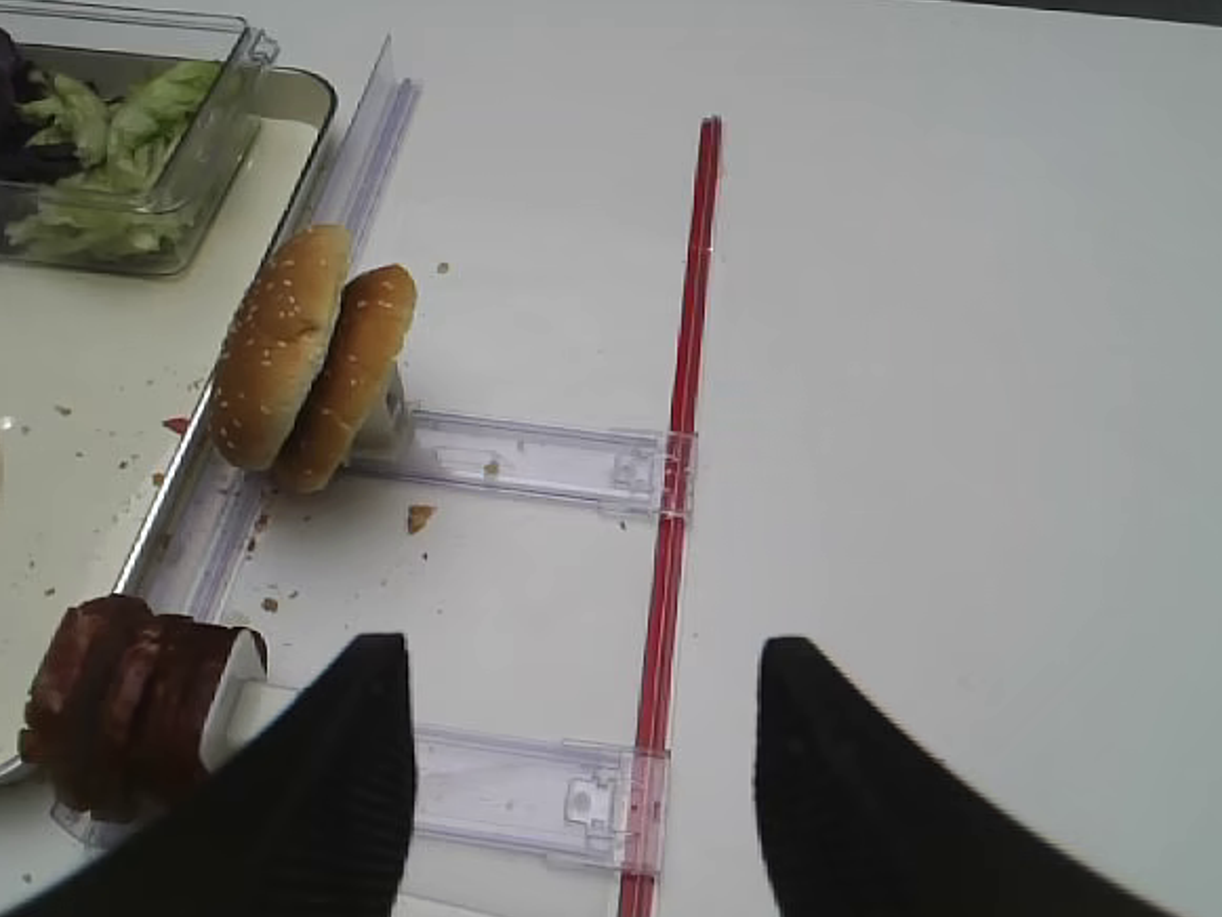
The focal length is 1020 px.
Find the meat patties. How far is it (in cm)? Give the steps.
Pixel: (129, 693)
Edge pixels: (43, 664), (201, 738)
Size in pixels = √((201 - 43)² + (738 - 664)²) = 174 px
Physical size ≈ 4.7 cm
Depth = focal length × physical size / size in pixels = 1020 × 4.7 / 174 = 27.6 cm
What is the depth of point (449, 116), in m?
0.546
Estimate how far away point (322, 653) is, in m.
0.363
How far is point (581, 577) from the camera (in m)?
0.384
